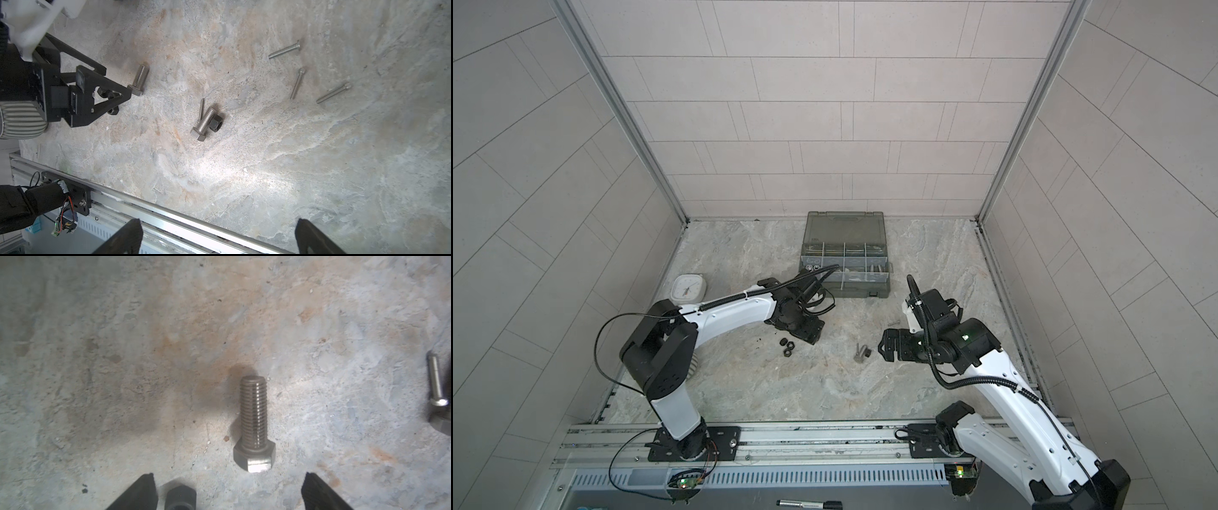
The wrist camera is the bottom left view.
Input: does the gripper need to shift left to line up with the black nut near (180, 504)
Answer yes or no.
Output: yes
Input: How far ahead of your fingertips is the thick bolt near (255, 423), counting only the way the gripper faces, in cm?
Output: roughly 2.4 cm
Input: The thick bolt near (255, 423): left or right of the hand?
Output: right
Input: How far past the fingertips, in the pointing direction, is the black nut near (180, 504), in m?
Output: roughly 0.016 m
